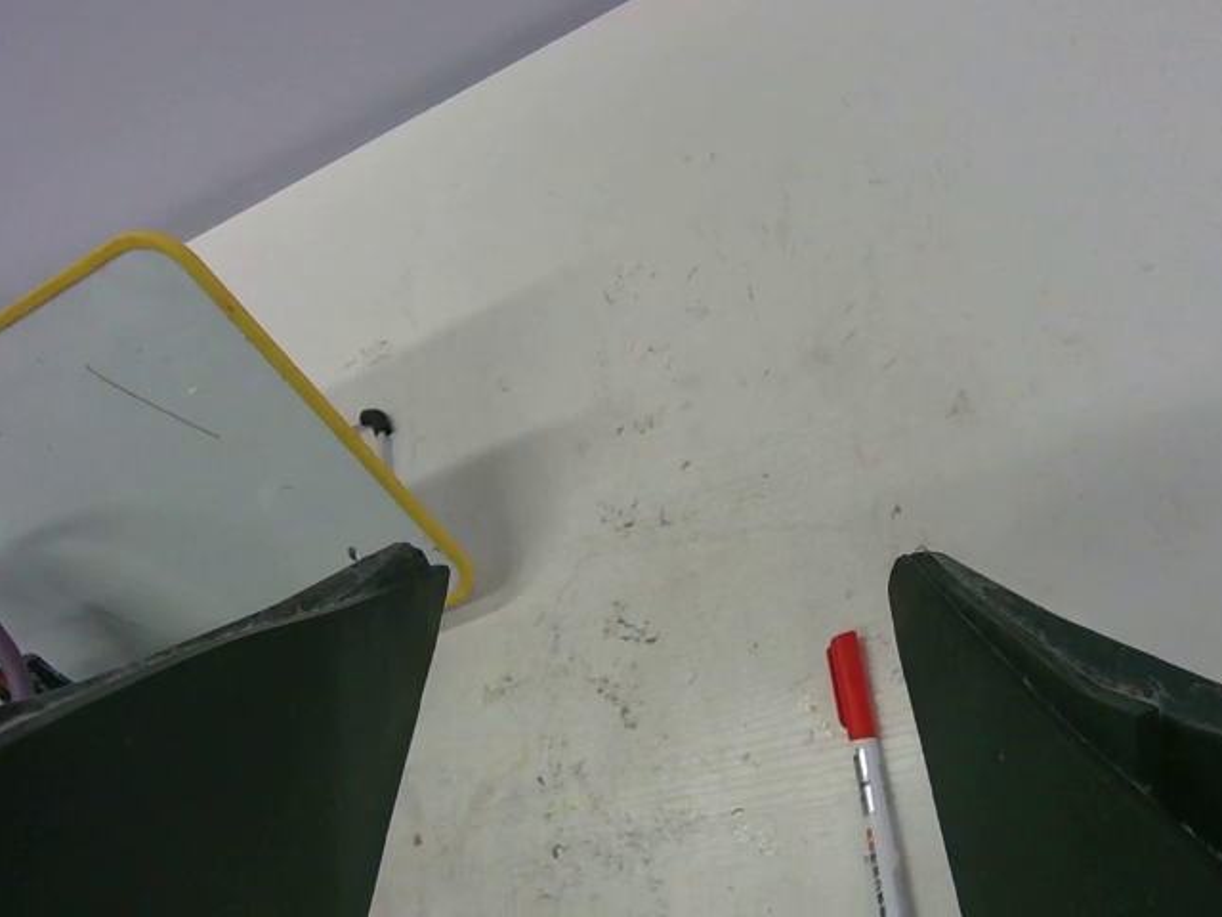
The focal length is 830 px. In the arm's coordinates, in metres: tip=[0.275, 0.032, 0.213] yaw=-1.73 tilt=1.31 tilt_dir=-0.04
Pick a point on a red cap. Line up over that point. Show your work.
Red cap: at (850, 686)
Spot straight below the gripper: (895, 702)
Error right in the image ~ -0.015 m
Error up in the image ~ 0.006 m
Image right, in the arm's axes = (cos(yaw), sin(yaw)) = (cos(-1.73), sin(-1.73)) = (-0.159, -0.987)
Image up, in the arm's axes = (-sin(yaw), cos(yaw)) = (0.987, -0.159)
Move = error right * image right + error up * image up = -0.015 * (-0.159, -0.987) + 0.006 * (0.987, -0.159) = (0.008, 0.014) m
Target = tip + move = (0.275, 0.032) + (0.008, 0.014) = (0.283, 0.046) m
Length of the move = sqrt(0.008**2 + 0.014**2) = 0.016 m
Lined up before moving (within 0.02 m)? 0.016 < 0.02, so yes
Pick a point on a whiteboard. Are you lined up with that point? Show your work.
Whiteboard: at (121, 459)
Spot straight below the gripper: (895, 702)
Error right in the image ~ -0.281 m
Error up in the image ~ 0.094 m
Image right, in the arm's axes = (cos(yaw), sin(yaw)) = (cos(-1.73), sin(-1.73)) = (-0.159, -0.987)
Image up, in the arm's axes = (-sin(yaw), cos(yaw)) = (0.987, -0.159)
Move = error right * image right + error up * image up = -0.281 * (-0.159, -0.987) + 0.094 * (0.987, -0.159) = (0.137, 0.262) m
Target = tip + move = (0.275, 0.032) + (0.137, 0.262) = (0.412, 0.294) m
Length of the move = sqrt(0.137**2 + 0.262**2) = 0.296 m
Lined up (within 0.02 m)? 0.296 >= 0.02, so no
